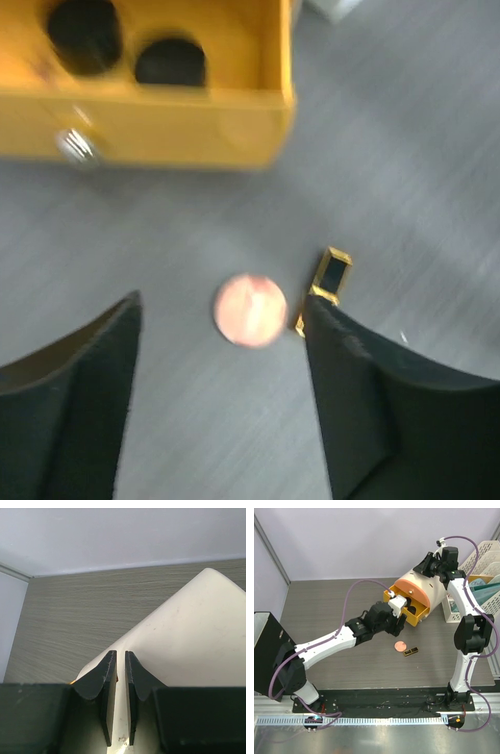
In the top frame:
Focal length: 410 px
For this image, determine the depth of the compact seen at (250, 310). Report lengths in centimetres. Roughly 33.3 cm.
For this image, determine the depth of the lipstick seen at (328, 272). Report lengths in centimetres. Roughly 33.5 cm.
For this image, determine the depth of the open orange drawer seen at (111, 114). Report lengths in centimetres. Roughly 20.3 cm.
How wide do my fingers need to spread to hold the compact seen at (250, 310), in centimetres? The compact seen at (250, 310): about 6.2 cm.
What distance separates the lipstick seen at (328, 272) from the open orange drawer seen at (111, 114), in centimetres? Looks like 20.9 cm.
